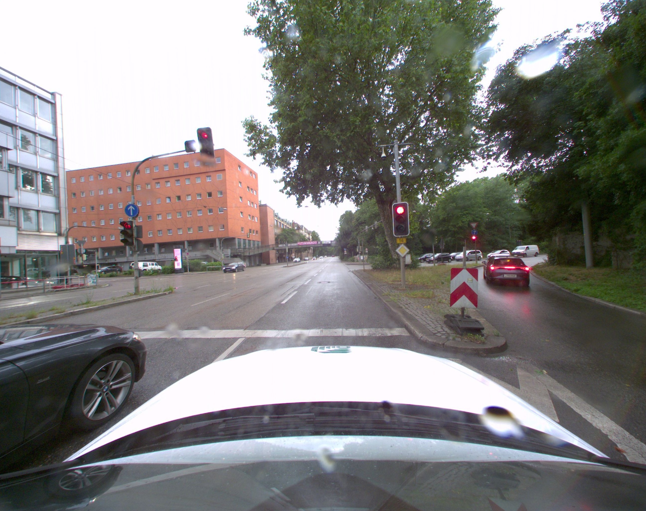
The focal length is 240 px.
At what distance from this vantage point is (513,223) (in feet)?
180

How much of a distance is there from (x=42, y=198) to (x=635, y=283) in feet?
134

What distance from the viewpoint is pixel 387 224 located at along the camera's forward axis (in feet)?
73.7

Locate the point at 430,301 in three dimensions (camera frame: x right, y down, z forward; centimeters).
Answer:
(303, 138, 715)

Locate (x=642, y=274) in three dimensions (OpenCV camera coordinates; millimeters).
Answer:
(12232, 796, 9402)

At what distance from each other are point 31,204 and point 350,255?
54019mm

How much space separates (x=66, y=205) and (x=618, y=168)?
123ft

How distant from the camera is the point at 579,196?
15.0 metres

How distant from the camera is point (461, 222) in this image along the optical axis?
5248 centimetres

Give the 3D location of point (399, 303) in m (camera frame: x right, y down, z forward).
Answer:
(2.06, 1.40, 6.95)

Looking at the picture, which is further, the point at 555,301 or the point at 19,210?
the point at 19,210

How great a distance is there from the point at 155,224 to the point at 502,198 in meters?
85.2

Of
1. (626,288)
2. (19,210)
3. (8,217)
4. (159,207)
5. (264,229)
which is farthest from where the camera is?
(264,229)

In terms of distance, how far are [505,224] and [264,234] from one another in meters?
68.0

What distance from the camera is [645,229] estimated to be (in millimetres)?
9088

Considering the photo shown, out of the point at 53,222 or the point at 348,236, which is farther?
the point at 348,236

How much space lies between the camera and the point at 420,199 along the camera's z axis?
23.5 meters

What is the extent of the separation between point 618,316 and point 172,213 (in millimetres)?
70124

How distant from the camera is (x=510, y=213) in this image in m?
55.0

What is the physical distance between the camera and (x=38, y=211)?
22.0m

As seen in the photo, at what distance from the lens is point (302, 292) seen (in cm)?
1060

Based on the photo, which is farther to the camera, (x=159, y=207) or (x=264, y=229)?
(x=264, y=229)

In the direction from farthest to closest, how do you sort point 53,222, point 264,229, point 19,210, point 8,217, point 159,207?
point 264,229, point 159,207, point 53,222, point 19,210, point 8,217
